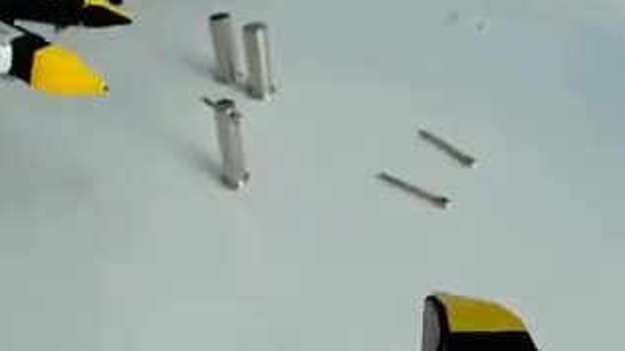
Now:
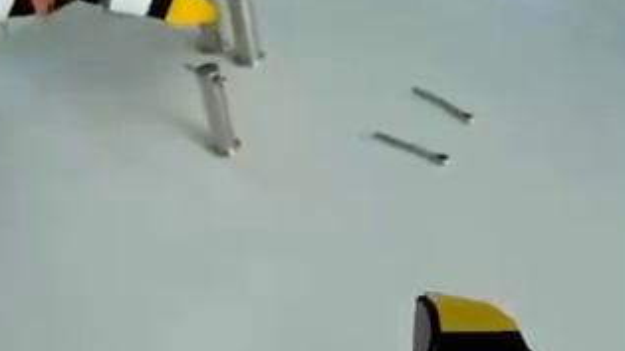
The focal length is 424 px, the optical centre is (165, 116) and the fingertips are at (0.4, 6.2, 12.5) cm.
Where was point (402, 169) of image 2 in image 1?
[405, 211]
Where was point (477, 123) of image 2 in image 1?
[479, 167]
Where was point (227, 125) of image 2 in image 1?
[238, 159]
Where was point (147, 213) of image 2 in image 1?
[156, 239]
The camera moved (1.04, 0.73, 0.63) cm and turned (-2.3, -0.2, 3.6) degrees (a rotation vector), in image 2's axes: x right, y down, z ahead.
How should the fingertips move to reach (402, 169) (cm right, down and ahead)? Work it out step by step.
In image 1: (405, 211)
Lens distortion: too large to triangulate
Depth by eye ≈ 22.1 cm
Right of the camera ≈ 14.0 cm
Down from the camera ≈ 3.2 cm
From the fingertips = (right, down, depth) − fingertips = (14.0, 3.2, 22.1) − (0.4, 6.2, 12.5) = (13.6, -3.0, 9.6) cm
If I closed now, would that point be between the fingertips? no
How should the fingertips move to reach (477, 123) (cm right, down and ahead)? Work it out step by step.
In image 1: (479, 167)
Lens distortion: too large to triangulate
Depth by eye ≈ 22.8 cm
Right of the camera ≈ 20.9 cm
Down from the camera ≈ 0.5 cm
From the fingertips = (right, down, depth) − fingertips = (20.9, 0.5, 22.8) − (0.4, 6.2, 12.5) = (20.5, -5.7, 10.3) cm
If I closed now, would that point be between the fingertips? no
